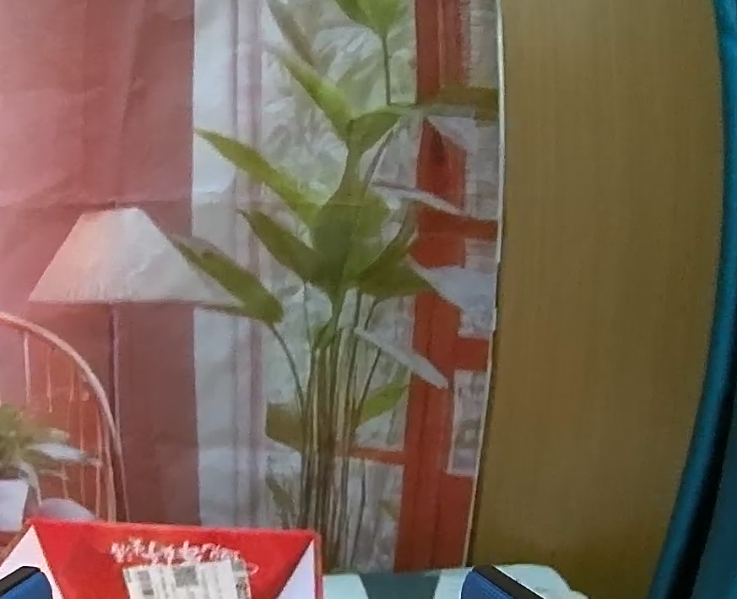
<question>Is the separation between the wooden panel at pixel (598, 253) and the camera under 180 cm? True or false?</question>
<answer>true</answer>
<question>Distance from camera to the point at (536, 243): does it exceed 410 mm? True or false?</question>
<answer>true</answer>
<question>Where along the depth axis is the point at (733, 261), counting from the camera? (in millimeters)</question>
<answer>644</answer>
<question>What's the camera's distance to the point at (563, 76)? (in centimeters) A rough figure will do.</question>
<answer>77</answer>
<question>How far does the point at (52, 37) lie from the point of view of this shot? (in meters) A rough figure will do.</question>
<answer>0.72</answer>
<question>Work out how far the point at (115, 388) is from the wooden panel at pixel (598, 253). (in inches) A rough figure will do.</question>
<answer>26</answer>
